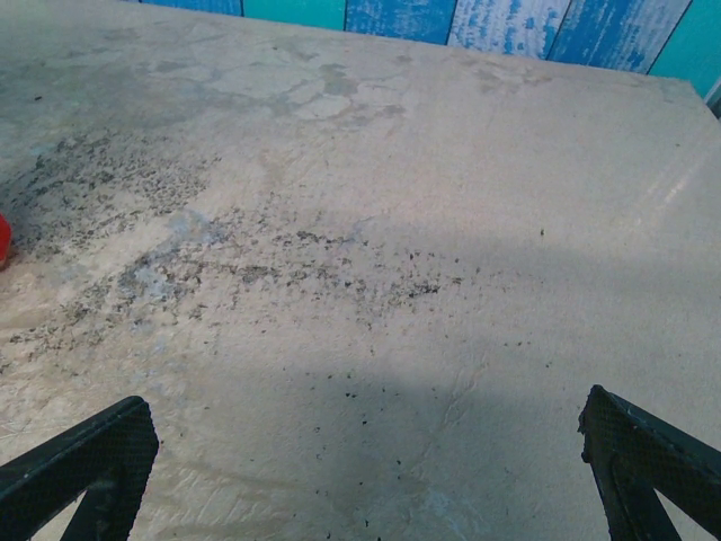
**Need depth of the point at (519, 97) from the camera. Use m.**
About 0.347 meters.

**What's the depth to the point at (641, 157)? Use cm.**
About 31.1 centimeters.

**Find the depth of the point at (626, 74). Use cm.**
About 39.3 centimeters.

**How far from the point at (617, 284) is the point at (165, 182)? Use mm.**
About 253 millimeters.

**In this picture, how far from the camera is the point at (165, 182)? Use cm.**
About 24.6 centimeters.

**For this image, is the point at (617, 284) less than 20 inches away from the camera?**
Yes.

